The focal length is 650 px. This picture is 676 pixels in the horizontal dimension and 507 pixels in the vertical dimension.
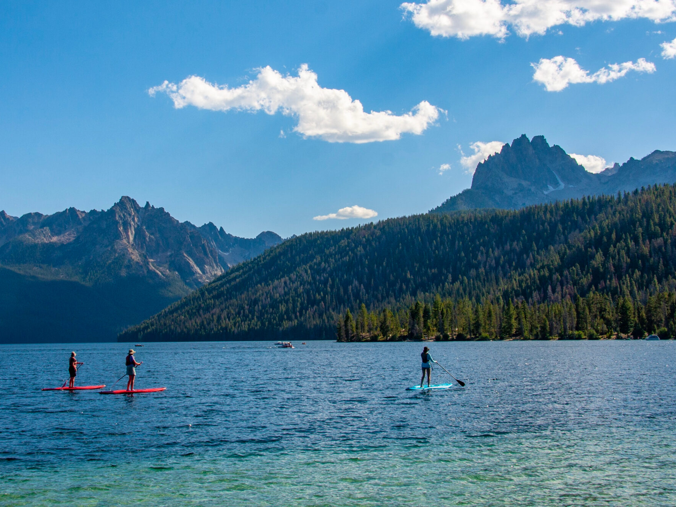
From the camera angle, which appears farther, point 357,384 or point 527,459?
point 357,384

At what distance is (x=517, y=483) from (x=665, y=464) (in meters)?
8.75

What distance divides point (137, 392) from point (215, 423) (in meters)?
23.0

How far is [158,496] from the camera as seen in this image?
27643 mm

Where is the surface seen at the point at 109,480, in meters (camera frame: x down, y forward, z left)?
(10.95, 30.43, 10.95)

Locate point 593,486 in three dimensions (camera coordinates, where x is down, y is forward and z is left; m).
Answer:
(10.02, 28.89, -10.87)

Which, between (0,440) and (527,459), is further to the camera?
(0,440)

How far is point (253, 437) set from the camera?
4155 cm

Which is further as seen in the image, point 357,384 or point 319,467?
point 357,384

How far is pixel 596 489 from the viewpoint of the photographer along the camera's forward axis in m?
28.5

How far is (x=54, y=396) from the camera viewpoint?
6738 centimetres

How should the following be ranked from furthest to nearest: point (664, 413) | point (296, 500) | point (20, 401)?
point (20, 401), point (664, 413), point (296, 500)

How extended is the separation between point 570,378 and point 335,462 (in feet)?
169

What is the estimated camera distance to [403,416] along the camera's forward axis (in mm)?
49566

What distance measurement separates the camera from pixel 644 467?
32.5 meters

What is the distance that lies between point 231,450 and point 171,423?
12011mm

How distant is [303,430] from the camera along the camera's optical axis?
43.9 meters

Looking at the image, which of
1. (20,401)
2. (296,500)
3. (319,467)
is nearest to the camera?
(296,500)

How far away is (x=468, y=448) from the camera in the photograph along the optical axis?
37543mm

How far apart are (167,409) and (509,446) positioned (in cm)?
3035

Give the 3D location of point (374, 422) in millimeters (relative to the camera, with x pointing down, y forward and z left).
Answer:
(12129, 46863, -2539)

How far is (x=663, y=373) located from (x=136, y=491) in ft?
237

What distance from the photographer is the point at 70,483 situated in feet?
98.3
